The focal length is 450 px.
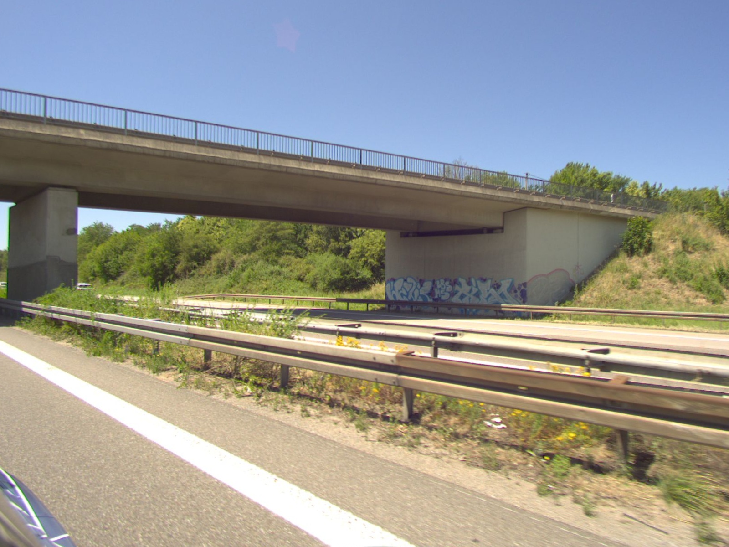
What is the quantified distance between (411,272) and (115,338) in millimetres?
23509

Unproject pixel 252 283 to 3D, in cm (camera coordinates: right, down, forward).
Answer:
(-1205, 107, 4953)

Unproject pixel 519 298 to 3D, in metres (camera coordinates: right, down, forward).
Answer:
(9.27, 1.47, 26.81)

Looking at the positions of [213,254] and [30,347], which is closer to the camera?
[30,347]

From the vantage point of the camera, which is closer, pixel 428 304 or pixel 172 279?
pixel 428 304

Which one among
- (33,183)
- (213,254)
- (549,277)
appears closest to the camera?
(33,183)

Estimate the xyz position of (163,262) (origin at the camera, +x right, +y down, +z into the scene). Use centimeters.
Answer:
(-2708, -140, 6267)

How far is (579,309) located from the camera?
2123 cm

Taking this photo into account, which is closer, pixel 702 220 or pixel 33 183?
pixel 33 183

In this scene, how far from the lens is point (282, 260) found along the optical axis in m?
53.3

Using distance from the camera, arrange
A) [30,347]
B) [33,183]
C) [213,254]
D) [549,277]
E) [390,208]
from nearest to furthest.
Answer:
[30,347]
[33,183]
[390,208]
[549,277]
[213,254]

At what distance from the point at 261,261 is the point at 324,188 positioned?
105 ft

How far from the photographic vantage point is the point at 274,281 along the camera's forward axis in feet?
163

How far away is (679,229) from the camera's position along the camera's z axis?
28.3m

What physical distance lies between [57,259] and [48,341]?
25.0 feet

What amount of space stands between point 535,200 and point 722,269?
10618 millimetres

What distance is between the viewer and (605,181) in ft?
163

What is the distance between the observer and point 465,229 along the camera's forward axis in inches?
1177

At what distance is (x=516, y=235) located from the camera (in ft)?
88.7

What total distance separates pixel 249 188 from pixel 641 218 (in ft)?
83.6

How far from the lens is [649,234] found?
2761 cm

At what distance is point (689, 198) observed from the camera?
59714 millimetres

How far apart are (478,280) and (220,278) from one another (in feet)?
122
